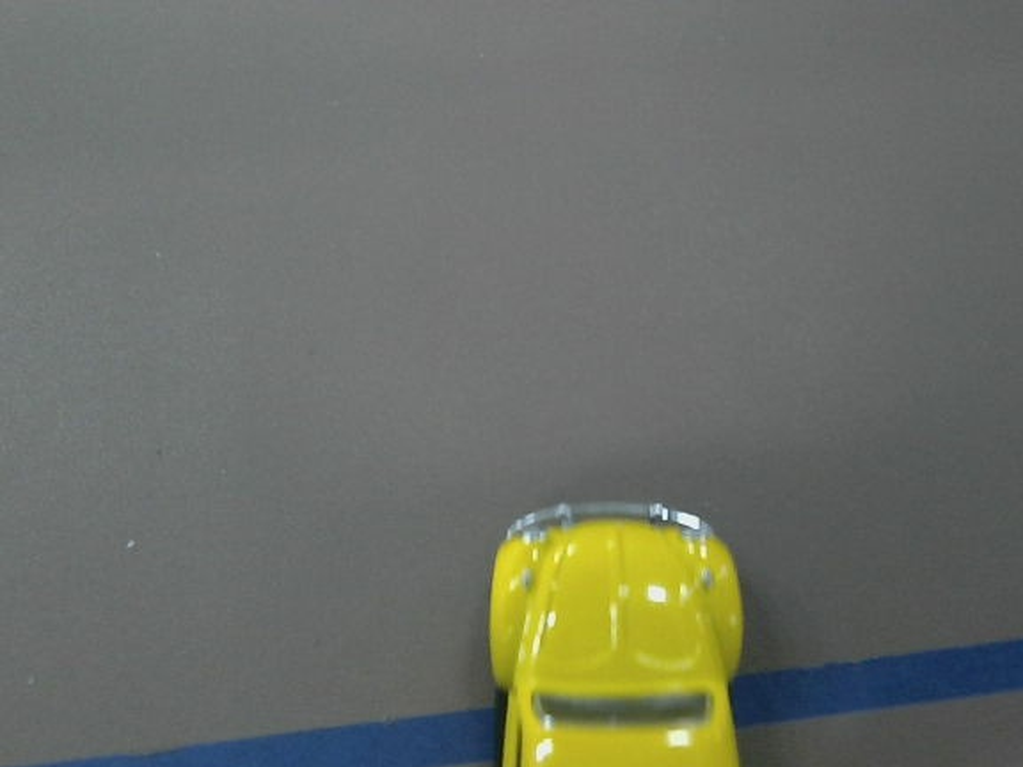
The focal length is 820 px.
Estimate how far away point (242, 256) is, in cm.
20.0
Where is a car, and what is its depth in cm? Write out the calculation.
Location: (613, 595)
Edges: (495, 681), (732, 675)
Apparent span = sqrt((732 - 495)^2 + (681 - 675)^2) = 237 px
Real span: about 4.1 cm
Distance from the camera = focal length * real span / apparent span = 820 * 4.1 / 237 = 14.2 cm
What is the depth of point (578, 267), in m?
0.20
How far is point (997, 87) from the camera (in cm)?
22.3
